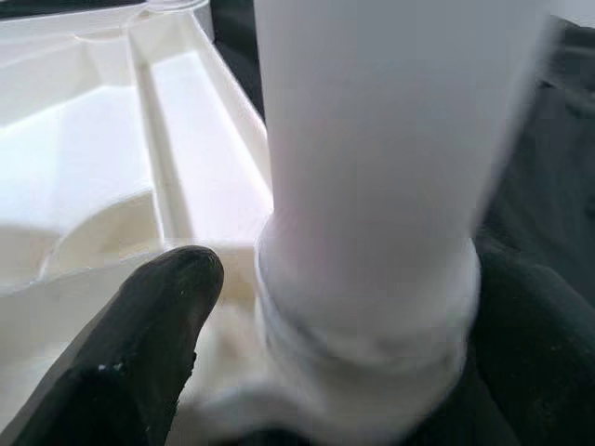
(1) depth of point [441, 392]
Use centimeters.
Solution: 7.1 centimeters
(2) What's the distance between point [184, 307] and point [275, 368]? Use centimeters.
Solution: 2.8 centimeters
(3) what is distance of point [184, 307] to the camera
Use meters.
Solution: 0.072 meters
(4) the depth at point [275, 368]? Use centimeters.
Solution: 8.6 centimeters
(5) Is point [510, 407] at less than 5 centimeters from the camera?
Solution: no
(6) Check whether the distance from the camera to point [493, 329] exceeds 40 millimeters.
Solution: yes
